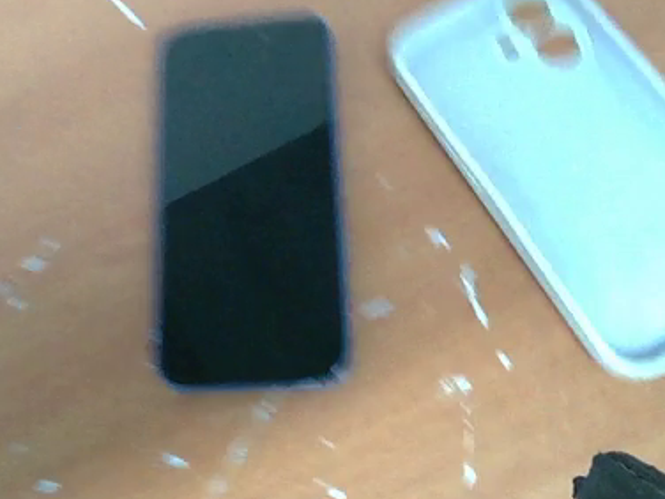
Distance from camera to the spot at pixel 526,400: does it exceed 30 cm? No
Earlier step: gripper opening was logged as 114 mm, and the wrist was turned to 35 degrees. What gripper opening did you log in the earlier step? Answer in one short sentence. The gripper opening was logged as 114 mm.
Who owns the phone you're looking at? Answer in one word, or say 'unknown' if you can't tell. Unknown
How far away from the viewer does the white phone case at 602,172 sit? Reply in plain English. The white phone case at 602,172 sits 26.7 cm from the camera.
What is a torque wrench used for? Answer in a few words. Tightening bolts to a set torque
camera to the dark phone at 248,199 distance pls
Reply in plain English. The z-distance from the camera to the dark phone at 248,199 is 26.3 cm.
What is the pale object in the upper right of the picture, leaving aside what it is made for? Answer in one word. Case
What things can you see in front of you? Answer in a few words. A phone, a phone case and a scuffed tabletop
